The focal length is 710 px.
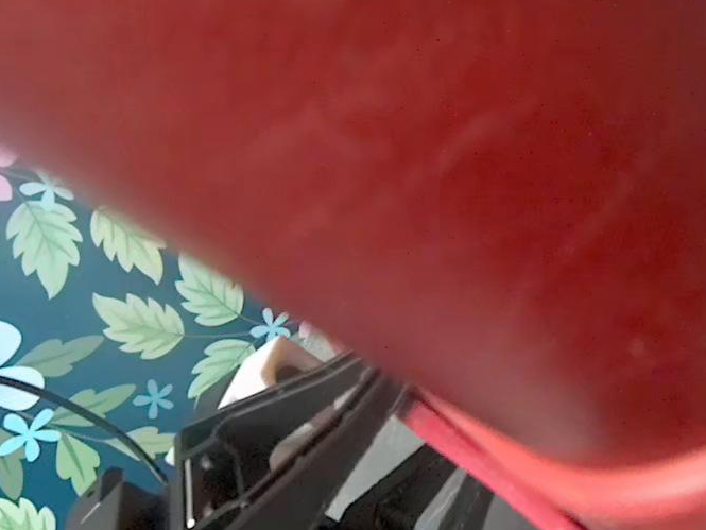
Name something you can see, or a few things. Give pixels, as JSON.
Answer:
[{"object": "red strap", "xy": [504, 480]}]

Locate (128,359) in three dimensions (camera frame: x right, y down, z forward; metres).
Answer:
(-0.176, 0.074, 0.736)

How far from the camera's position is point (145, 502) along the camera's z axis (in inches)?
9.43

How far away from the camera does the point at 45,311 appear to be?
0.716 metres

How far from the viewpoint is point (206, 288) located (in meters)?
0.747

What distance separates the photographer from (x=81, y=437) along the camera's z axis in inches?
28.90

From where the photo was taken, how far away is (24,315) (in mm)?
712

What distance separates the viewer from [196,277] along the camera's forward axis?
74.3cm

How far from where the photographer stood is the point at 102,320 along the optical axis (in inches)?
28.63

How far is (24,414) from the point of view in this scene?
2.362 ft

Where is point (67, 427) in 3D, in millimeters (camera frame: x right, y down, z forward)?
(-217, 124, 731)
